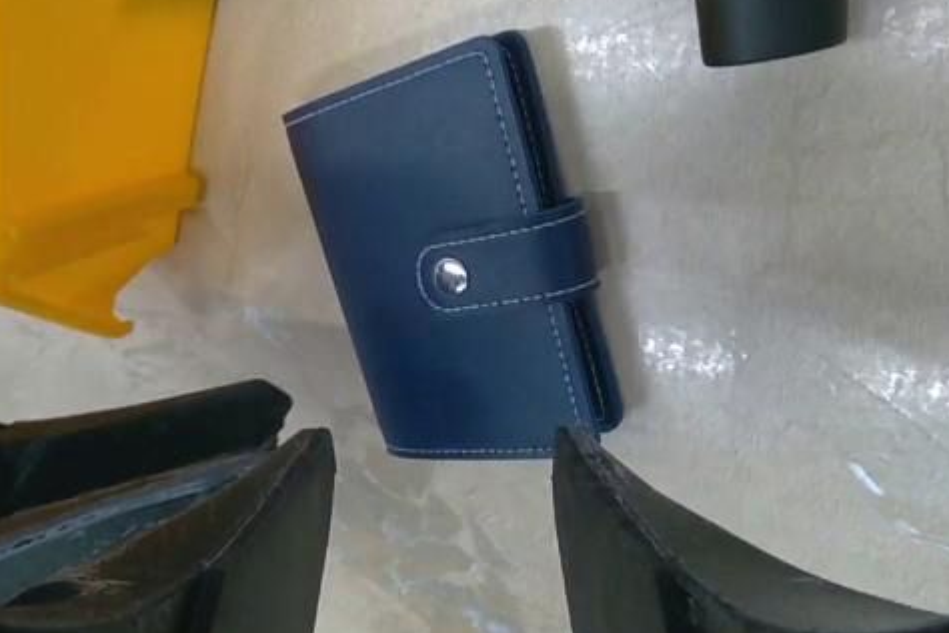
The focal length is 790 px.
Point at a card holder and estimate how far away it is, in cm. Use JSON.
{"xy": [455, 239], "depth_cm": 19.2}
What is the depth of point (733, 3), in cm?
13.4
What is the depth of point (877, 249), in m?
0.159
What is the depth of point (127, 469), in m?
0.214
